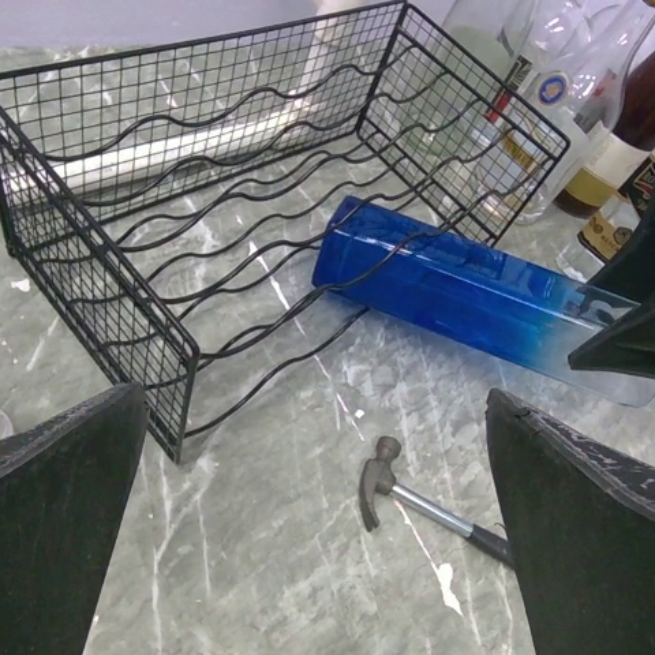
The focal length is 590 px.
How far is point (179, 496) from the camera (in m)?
0.371
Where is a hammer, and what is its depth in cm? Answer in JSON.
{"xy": [377, 478], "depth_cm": 40.4}
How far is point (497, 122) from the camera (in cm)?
57.9
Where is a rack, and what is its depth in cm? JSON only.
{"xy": [180, 156], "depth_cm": 50.9}
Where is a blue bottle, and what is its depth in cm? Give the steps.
Location: (449, 285)
Opposite edges: (479, 348), (514, 256)
Span in pixels = sqrt((514 - 479)^2 + (348 - 256)^2) = 98 px
Real span ≈ 7.4 cm
Depth = focal length * real span / span in pixels = 590 * 7.4 / 98 = 44.6 cm
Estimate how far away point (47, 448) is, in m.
0.099
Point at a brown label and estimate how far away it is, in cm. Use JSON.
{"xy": [602, 238], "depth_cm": 57.0}
